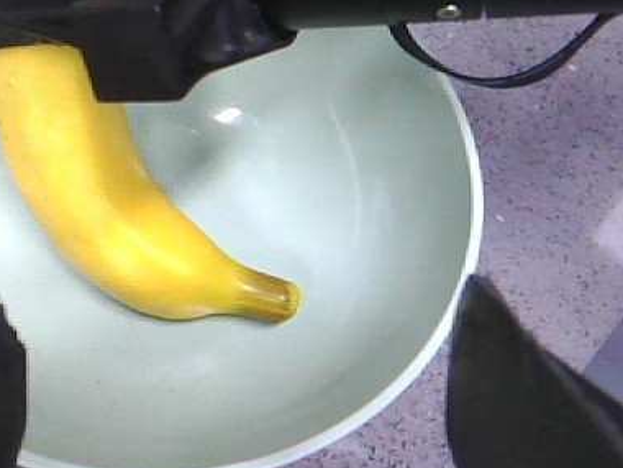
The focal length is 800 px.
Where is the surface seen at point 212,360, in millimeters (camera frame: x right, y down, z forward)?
(-34, 43, 275)

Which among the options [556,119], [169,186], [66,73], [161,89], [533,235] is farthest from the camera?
[556,119]

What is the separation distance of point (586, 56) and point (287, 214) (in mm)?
208

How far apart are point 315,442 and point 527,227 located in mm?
199

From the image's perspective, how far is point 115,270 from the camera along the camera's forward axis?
256mm

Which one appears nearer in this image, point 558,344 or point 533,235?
point 558,344

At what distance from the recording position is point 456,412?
4.70 inches

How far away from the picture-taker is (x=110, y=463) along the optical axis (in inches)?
7.86

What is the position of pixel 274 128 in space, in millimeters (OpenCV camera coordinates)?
(-15, -42, 323)

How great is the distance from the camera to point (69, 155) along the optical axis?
0.779 ft

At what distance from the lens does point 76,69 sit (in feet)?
0.736

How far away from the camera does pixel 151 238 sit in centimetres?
25.6

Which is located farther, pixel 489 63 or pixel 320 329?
pixel 489 63

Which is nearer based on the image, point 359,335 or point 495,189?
point 359,335

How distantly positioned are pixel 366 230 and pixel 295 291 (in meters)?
0.035

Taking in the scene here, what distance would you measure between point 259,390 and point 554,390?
17.5 centimetres

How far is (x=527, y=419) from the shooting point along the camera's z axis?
9.8 cm

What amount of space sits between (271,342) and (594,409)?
0.646ft

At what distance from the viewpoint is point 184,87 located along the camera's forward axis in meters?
0.177

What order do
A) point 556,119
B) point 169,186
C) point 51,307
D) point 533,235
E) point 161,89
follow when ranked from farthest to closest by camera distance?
point 556,119 → point 533,235 → point 169,186 → point 51,307 → point 161,89

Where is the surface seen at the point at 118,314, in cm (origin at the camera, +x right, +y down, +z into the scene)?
(-7.0, 2.9, 29.2)

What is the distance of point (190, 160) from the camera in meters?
0.324
